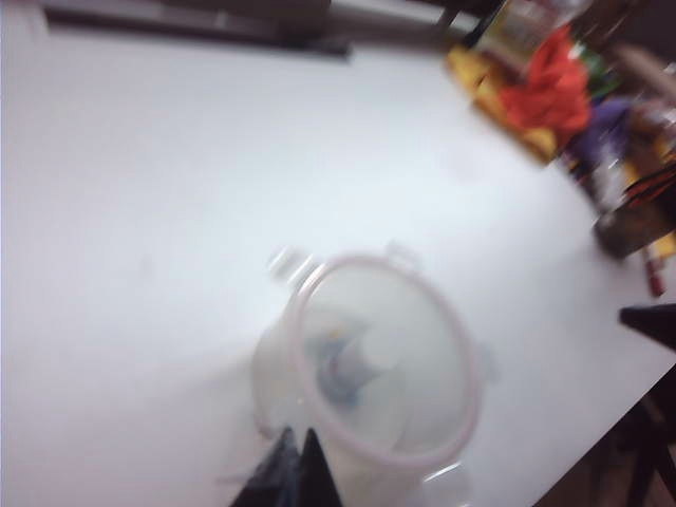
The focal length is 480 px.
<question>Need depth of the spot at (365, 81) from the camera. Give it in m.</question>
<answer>Maybe 0.665 meters.</answer>
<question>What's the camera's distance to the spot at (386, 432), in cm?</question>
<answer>I'd say 39.2 centimeters.</answer>
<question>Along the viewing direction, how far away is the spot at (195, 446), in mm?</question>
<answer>314 millimeters.</answer>
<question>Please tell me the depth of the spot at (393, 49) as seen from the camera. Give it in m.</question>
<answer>Roughly 0.755 meters from the viewpoint.</answer>
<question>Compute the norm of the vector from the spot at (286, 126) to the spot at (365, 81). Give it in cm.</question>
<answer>It comes to 19.0 centimeters.</answer>
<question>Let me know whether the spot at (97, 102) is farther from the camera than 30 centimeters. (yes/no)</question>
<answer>yes</answer>
